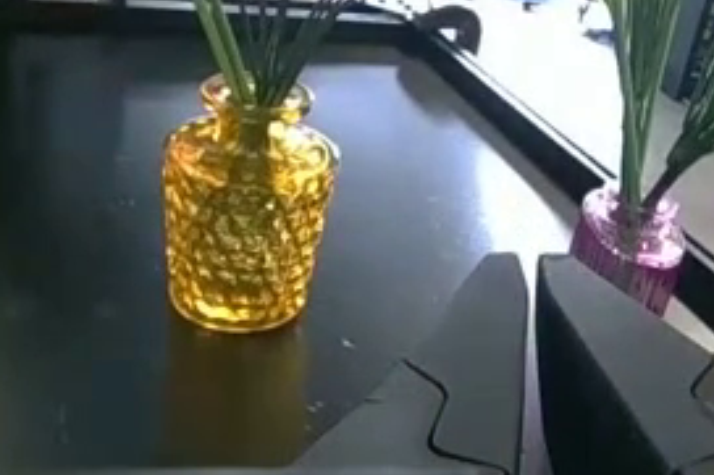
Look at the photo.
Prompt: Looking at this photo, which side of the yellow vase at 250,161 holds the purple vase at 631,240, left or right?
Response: right

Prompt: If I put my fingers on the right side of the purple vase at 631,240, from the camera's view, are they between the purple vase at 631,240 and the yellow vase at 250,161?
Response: no

